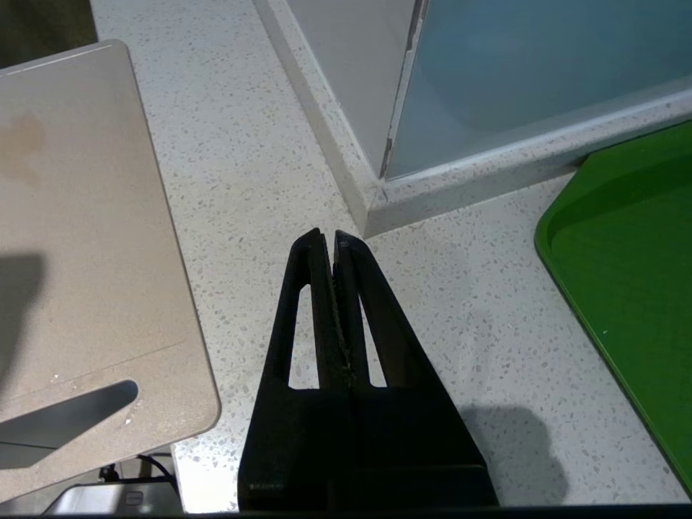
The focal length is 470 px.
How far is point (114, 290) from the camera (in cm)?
33.5
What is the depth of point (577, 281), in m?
0.322
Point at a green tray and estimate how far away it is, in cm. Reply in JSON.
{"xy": [660, 287], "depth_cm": 31.7}
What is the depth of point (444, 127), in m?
0.294
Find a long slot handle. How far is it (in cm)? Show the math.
Position in the image: (32, 425)
Opposite edges: (18, 416), (34, 464)
Apparent size = √((34 - 18)² + (464 - 416)²) = 51 px
True size ≈ 3.2 cm
Depth = focal length × true size / apparent size = 470 × 3.2 / 51 = 29.5 cm
